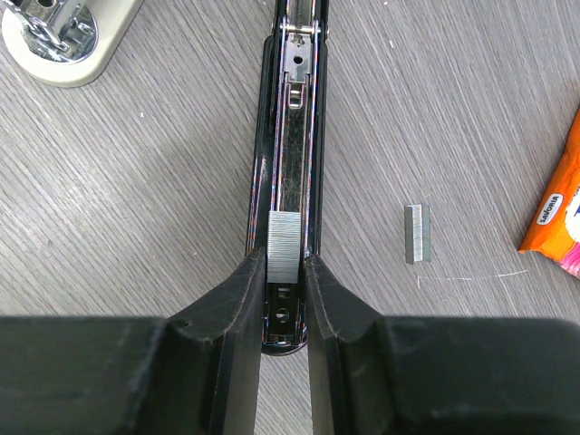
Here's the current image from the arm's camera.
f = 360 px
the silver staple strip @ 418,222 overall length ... 3.6 centimeters.
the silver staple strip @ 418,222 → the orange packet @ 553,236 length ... 9.4 centimeters.
